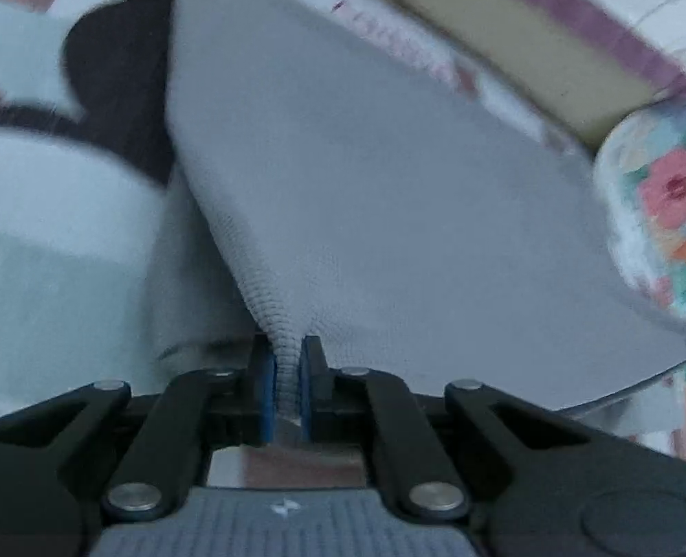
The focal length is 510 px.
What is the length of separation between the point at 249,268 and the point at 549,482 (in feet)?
0.385

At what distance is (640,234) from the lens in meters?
0.704

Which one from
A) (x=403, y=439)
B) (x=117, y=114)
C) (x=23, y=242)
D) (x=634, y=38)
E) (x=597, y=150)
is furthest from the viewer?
(x=597, y=150)

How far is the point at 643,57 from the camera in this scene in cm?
53.3

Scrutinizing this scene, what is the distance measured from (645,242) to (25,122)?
2.635ft

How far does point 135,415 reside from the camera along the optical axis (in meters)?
0.087

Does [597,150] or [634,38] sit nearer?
[634,38]

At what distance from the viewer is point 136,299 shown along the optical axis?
0.664ft

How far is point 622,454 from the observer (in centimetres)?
6.9

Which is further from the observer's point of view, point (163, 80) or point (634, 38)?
point (634, 38)

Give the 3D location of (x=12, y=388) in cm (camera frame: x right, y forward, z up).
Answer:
(-11.8, 15.6, -4.3)

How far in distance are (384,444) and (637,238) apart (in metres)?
0.770

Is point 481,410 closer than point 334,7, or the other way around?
point 481,410

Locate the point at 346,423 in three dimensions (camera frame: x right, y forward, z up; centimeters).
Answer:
(0.1, 9.8, -2.8)

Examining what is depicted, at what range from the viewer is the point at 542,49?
0.556 meters

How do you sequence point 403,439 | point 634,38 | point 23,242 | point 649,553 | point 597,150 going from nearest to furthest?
1. point 649,553
2. point 403,439
3. point 23,242
4. point 634,38
5. point 597,150

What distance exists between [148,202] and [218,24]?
116 millimetres

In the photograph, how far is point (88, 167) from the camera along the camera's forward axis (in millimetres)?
208

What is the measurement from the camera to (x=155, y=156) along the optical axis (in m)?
0.234

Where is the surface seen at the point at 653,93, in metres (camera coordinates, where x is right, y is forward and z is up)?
(0.464, 0.620, 0.254)

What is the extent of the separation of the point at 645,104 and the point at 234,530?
0.798m

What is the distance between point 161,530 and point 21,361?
0.465 feet

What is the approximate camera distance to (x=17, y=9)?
0.206 m
